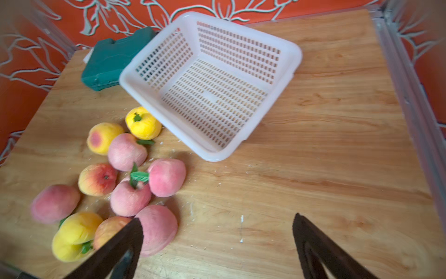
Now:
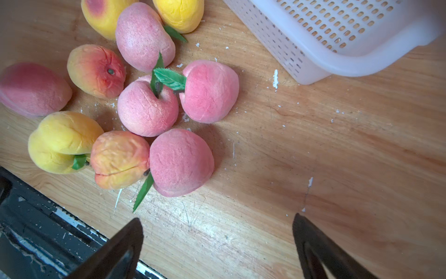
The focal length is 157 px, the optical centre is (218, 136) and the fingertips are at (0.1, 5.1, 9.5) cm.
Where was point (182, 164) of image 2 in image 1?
[149, 229]
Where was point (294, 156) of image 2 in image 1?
[229, 202]
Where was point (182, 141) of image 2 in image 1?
[149, 214]
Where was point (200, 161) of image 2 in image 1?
[163, 224]
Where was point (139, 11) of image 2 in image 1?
[121, 141]
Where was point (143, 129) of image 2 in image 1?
[127, 212]
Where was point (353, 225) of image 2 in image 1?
[273, 242]
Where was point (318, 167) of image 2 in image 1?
[245, 206]
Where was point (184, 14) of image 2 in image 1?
[148, 133]
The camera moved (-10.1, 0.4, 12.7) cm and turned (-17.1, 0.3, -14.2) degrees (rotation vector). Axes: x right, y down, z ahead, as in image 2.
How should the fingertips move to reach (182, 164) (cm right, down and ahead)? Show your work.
Match in image 1: (149, 229)
Lens distortion: small
Without the rotation = (149, 229) rotated by (17.1, -0.3, 14.2) degrees = (142, 157)
Shift in x = 142 − 182 = -40 px
Pixels from centre = 142 − 218 = -76 px
Depth = (focal length × move right − pixels from centre × move ahead) ÷ shift = (157 × (-10.1) − (-76) × 12.7) ÷ (-40) = (-1585.7 − (-965.2)) ÷ (-40) = -620.5 ÷ (-40) = 15.5 cm
Right of the camera ≈ -3.6 cm
Down from the camera ≈ 2.6 cm
From the fingertips = (right, down, depth) − fingertips = (-3.6, 2.6, 15.5) − (0.1, 5.1, 9.5) = (-3.7, -2.5, 6.0) cm
Between the fingers? no
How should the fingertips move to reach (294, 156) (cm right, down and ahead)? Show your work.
Match in image 1: (229, 202)
Lens distortion: small
Without the rotation = (229, 202) rotated by (17.1, -0.3, 14.2) degrees = (218, 153)
Shift in x = 218 − 294 = -76 px
Pixels from centre = 218 − 218 = 0 px
Depth = (focal length × move right − pixels from centre × move ahead) ÷ shift = (157 × (-10.1) − 0 × 12.7) ÷ (-76) = (-1585.7 − 0) ÷ (-76) = -1585.7 ÷ (-76) = 20.9 cm
Right of the camera ≈ 10.2 cm
Down from the camera ≈ 2.4 cm
From the fingertips = (right, down, depth) − fingertips = (10.2, 2.4, 20.9) − (0.1, 5.1, 9.5) = (10.1, -2.7, 11.4) cm
Between the fingers? no
